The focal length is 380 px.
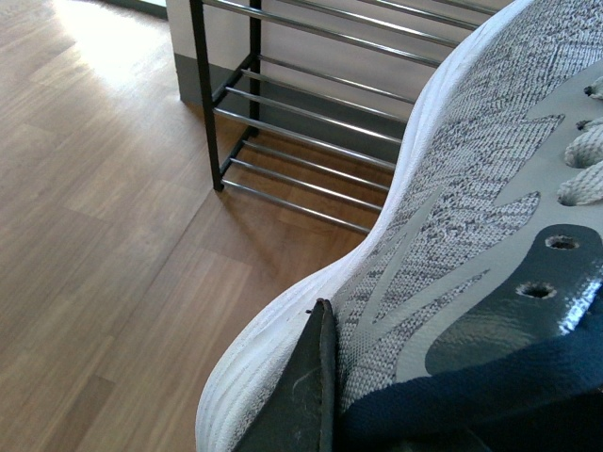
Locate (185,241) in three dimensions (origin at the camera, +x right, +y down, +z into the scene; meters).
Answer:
(-0.201, 0.018, 0.651)

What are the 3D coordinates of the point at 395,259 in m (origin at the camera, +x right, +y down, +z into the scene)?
(0.022, 0.006, 0.086)

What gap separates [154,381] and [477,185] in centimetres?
54.0

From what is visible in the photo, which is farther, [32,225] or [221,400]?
[32,225]

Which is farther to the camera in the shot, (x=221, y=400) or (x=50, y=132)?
(x=50, y=132)

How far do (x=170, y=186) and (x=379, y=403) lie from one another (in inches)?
28.24

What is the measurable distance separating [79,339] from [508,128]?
0.604 metres

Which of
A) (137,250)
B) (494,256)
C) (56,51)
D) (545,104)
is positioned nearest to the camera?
(494,256)

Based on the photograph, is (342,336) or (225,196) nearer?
(342,336)

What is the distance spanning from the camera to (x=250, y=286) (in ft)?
2.015

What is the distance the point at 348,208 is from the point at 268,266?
203mm

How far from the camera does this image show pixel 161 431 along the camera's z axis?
0.483 meters

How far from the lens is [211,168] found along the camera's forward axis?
70.5 cm

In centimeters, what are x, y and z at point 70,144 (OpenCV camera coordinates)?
(-47.2, -17.7, 76.3)

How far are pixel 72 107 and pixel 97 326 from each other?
0.545 metres

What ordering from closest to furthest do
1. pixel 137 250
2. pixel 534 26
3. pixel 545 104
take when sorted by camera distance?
1. pixel 545 104
2. pixel 534 26
3. pixel 137 250

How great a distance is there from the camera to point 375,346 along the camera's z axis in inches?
2.78

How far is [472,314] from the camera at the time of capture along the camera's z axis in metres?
0.062

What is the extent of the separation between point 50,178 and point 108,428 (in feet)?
1.567

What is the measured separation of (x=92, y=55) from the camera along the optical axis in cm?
96.0

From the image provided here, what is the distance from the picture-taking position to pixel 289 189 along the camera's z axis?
2.449 feet

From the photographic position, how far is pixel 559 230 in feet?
0.217

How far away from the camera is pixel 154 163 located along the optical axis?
75.5 centimetres
